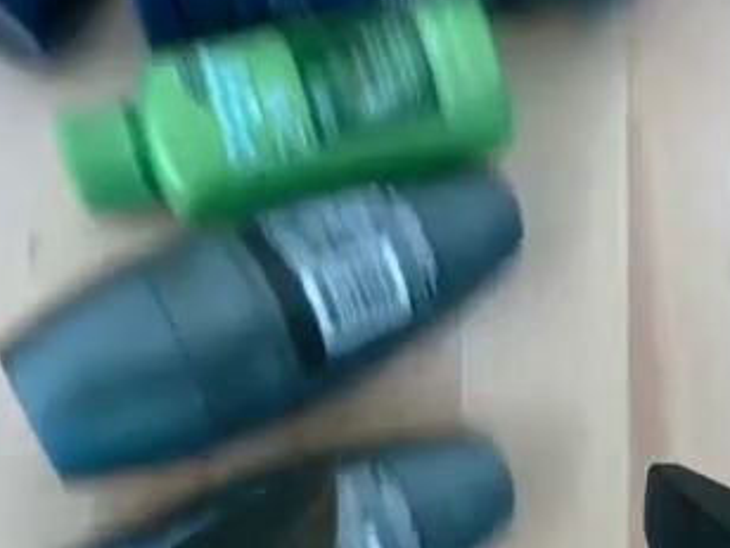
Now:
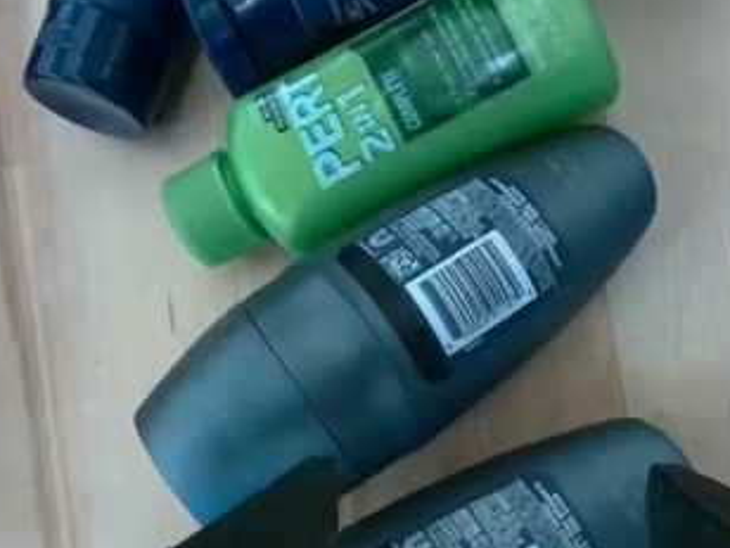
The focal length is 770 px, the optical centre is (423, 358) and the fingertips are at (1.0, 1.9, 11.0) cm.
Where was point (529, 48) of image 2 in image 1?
[443, 83]
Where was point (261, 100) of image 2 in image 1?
[183, 65]
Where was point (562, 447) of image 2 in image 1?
[407, 444]
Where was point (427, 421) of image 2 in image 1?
[293, 400]
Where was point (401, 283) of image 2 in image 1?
[297, 272]
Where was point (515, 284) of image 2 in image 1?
[393, 290]
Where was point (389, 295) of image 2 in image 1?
[284, 280]
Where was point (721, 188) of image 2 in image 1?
[571, 242]
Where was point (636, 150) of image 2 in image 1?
[512, 193]
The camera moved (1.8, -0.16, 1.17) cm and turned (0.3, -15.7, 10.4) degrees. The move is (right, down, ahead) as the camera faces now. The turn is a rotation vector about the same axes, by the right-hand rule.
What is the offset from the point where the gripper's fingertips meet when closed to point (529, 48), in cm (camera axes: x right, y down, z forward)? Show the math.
Match in image 1: (443, 83)
Lens distortion: small
Without the rotation = (443, 83) rotated by (-0.3, 15.7, -10.4) degrees = (607, 59)
Disparity in x = 607 - 529 = 78 px
Pixels from centre = 607 - 423 = 184 px
Depth = (focal length * move right - pixels from centre * move ahead) / disparity = (770 * 1.8 - 184 * 1.17) / 78 = (1386 - 215.28) / 78 = 1170.72 / 78 = 15.0 cm
Right of the camera = (x - centre x) * depth / focal length = (529 - 423) * 15.0 / 770 = 2.1 cm
Down from the camera = (y - centre y) * depth / focal length = (48 - 358) * 15.0 / 770 = -6.0 cm
Offset = (right, down, depth) - fingertips = (2.1, -6.0, 15.0) - (1.0, 1.9, 11.0) = (1.1, -7.9, 4.0) cm
Is that point where the fingertips would close? no
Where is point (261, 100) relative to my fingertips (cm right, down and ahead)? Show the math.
Match in image 1: (183, 65)
Lens distortion: small
Without the rotation = (183, 65) rotated by (-0.3, 15.7, -10.4) degrees = (355, 112)
Disparity in x = 355 - 261 = 94 px
Pixels from centre = 355 - 423 = -68 px
Depth = (focal length * move right - pixels from centre * move ahead) / disparity = (770 * 1.8 - (-68) * 1.17) / 94 = (1386 - (-79.56)) / 94 = 1465.56 / 94 = 15.6 cm
Right of the camera = (x - centre x) * depth / focal length = (261 - 423) * 15.6 / 770 = -3.3 cm
Down from the camera = (y - centre y) * depth / focal length = (100 - 358) * 15.6 / 770 = -5.2 cm
Offset = (right, down, depth) - fingertips = (-3.3, -5.2, 15.6) - (1.0, 1.9, 11.0) = (-4.3, -7.1, 4.6) cm
Is that point where the fingertips would close? no
